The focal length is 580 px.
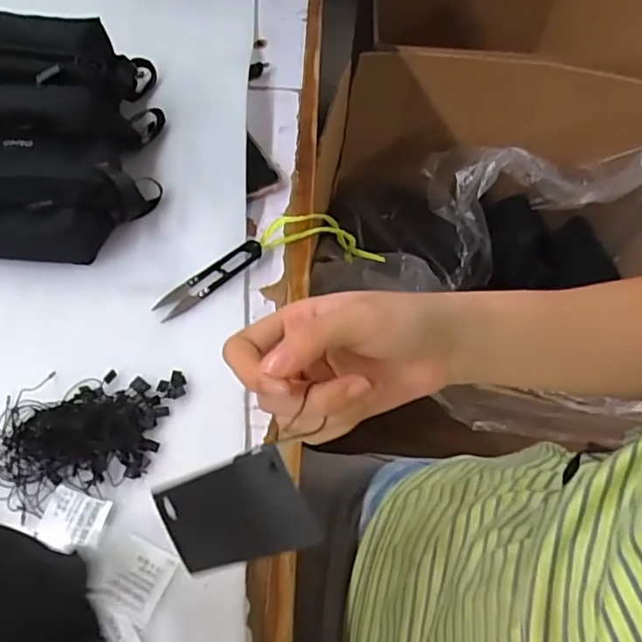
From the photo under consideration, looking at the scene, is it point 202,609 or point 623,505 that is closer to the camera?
point 623,505

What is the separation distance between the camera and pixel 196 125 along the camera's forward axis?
533 mm

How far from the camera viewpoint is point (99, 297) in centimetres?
46.1

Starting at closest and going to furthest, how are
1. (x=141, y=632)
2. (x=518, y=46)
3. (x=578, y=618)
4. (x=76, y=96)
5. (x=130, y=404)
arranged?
(x=578, y=618)
(x=141, y=632)
(x=130, y=404)
(x=76, y=96)
(x=518, y=46)

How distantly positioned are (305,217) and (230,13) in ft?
1.23

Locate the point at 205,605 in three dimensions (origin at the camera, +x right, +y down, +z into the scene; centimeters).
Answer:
(-7.0, 17.2, 35.9)

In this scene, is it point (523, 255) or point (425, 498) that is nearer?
point (425, 498)

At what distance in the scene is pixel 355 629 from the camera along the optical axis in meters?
0.41

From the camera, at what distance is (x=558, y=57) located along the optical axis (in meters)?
1.62

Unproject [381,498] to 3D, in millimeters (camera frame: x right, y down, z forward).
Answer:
(46, 137, 467)

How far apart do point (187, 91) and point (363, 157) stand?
54.2 centimetres

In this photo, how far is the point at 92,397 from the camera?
0.42 metres

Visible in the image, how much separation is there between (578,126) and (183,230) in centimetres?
87.5

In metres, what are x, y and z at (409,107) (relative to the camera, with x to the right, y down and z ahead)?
(0.153, -0.373, 0.996)

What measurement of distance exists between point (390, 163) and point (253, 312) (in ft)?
2.28

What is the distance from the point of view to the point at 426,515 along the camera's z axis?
428 millimetres

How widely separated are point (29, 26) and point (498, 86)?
2.441ft

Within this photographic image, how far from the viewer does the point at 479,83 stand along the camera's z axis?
0.96 m

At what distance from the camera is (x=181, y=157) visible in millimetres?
527

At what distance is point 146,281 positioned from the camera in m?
0.48

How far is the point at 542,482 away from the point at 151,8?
700 mm

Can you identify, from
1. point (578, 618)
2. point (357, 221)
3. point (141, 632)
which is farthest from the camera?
point (357, 221)

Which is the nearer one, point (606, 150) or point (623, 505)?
point (623, 505)
